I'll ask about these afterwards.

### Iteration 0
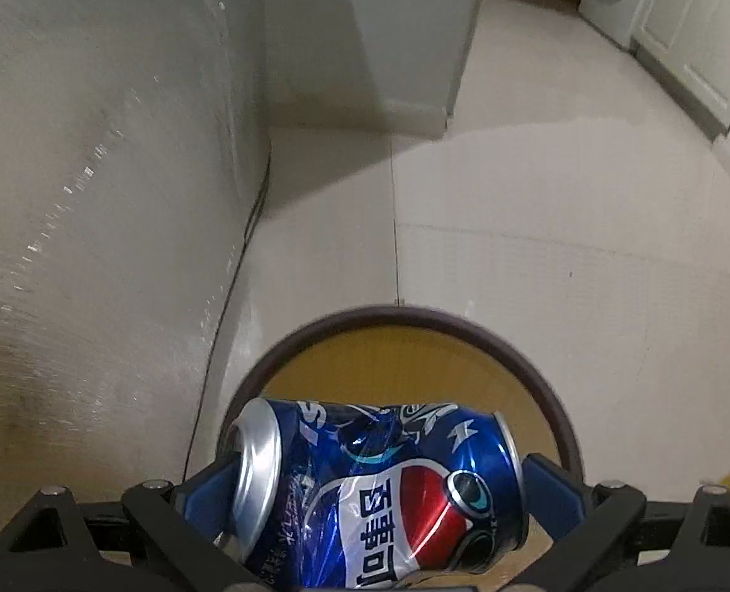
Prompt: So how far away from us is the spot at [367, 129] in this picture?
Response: 98.2 cm

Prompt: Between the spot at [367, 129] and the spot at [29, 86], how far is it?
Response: 85.9 cm

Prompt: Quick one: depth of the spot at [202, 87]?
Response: 44.5 cm


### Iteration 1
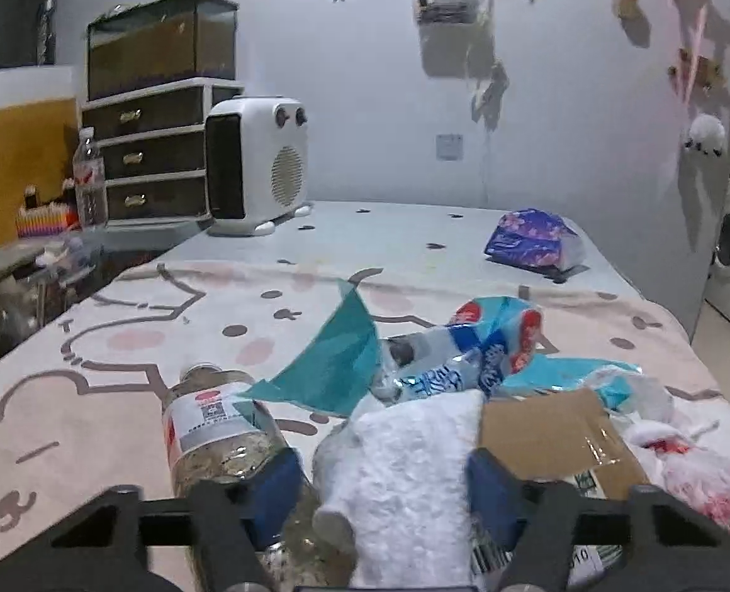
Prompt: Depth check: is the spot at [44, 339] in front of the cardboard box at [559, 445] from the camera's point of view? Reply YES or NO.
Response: NO

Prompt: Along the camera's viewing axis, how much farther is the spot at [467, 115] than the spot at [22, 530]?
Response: 74.5 cm

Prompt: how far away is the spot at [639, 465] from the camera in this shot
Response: 16.2 cm


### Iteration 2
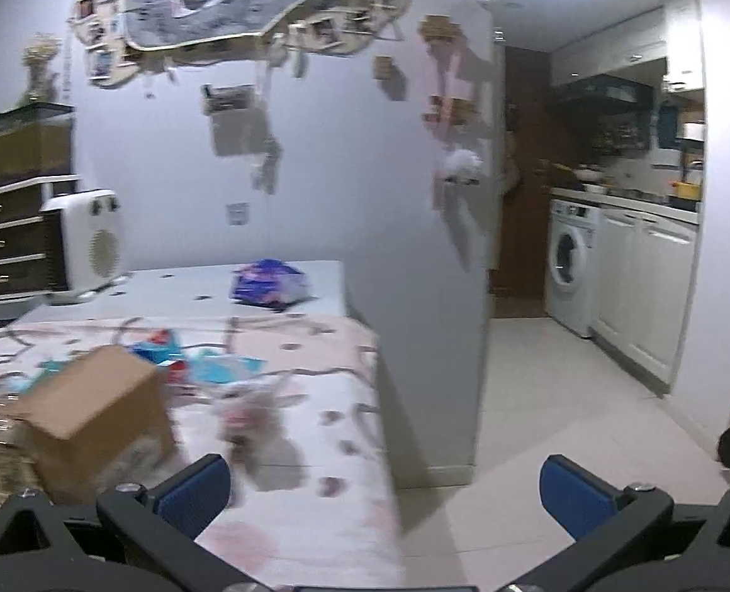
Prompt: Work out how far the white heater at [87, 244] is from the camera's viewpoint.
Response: 90.2 cm

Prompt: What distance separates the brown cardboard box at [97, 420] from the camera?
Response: 27.9 cm


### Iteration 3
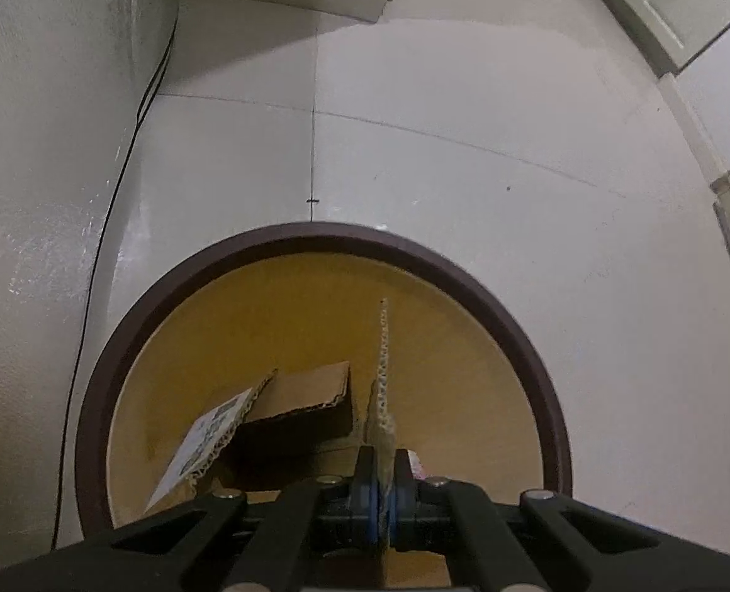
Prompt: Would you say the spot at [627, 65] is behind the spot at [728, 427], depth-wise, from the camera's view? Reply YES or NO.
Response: YES


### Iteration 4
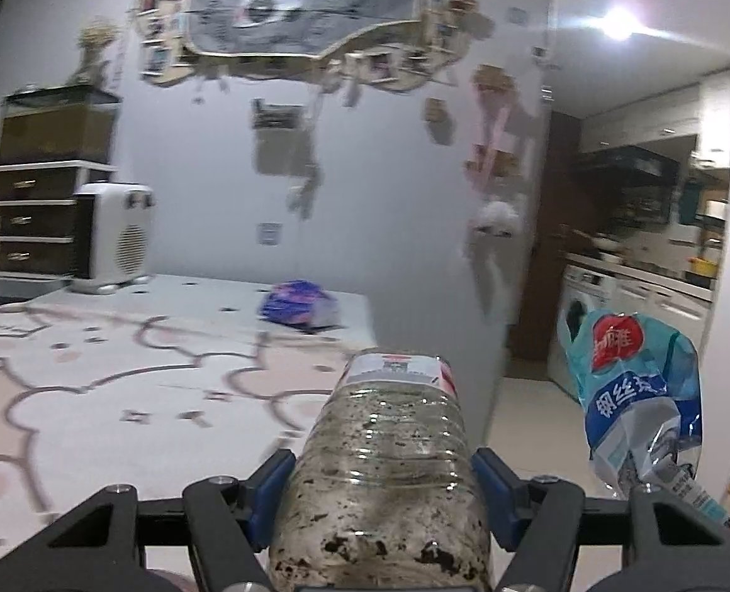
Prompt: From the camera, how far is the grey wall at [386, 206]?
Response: 119.9 cm

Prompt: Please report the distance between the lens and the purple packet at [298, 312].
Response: 79.5 cm

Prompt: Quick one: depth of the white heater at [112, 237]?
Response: 89.6 cm

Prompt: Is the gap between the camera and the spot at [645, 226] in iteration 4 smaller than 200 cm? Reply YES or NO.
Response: NO

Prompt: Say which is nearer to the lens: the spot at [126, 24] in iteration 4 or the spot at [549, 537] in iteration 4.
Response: the spot at [549, 537] in iteration 4


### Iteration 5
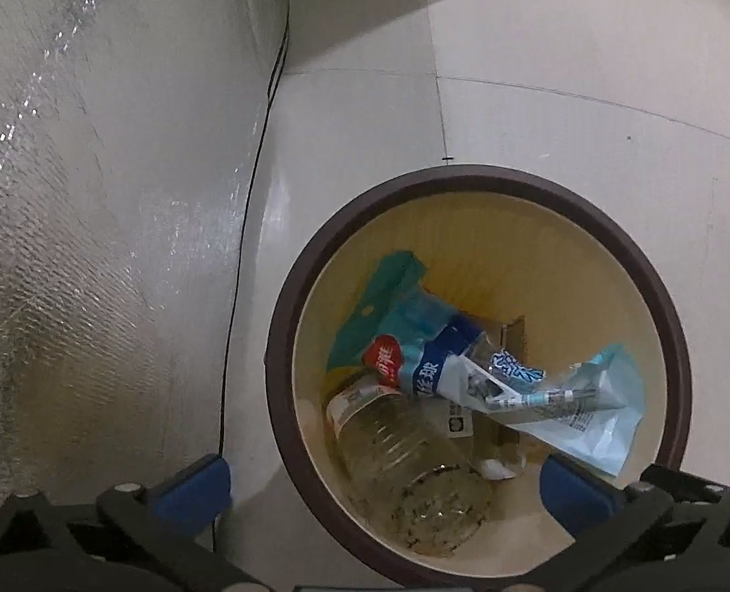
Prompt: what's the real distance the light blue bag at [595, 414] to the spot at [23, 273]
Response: 33.4 cm

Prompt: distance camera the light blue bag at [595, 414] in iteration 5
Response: 28.0 cm

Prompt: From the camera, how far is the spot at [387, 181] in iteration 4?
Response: 118.7 cm

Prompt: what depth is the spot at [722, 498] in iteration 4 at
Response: 129.9 cm

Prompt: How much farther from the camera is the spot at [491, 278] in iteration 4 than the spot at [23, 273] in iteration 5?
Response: 107.1 cm

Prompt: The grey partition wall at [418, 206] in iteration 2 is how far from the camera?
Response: 120.9 cm

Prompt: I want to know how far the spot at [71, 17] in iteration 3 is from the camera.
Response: 25.3 cm

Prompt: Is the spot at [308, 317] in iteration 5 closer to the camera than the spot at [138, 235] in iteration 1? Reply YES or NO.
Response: YES

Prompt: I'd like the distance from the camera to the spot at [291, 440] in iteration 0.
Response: 12.0 cm

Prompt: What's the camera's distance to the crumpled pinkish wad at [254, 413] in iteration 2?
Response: 44.9 cm

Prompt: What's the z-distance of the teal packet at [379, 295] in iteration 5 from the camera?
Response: 33.3 cm

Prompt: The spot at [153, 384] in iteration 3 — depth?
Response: 20.2 cm

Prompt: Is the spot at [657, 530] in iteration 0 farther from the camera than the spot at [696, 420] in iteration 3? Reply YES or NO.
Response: NO

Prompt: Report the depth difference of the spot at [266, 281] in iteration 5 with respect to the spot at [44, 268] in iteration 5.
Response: 34.4 cm

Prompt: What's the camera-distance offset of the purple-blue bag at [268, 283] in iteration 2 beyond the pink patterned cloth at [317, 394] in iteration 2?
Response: 32.6 cm

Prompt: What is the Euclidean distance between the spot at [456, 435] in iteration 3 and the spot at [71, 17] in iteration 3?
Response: 40.4 cm

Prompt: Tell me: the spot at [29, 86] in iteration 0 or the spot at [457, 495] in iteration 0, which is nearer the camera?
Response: the spot at [457, 495] in iteration 0

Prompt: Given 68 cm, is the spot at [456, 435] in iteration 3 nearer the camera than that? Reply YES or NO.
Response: YES

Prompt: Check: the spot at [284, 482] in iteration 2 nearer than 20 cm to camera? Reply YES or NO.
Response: NO

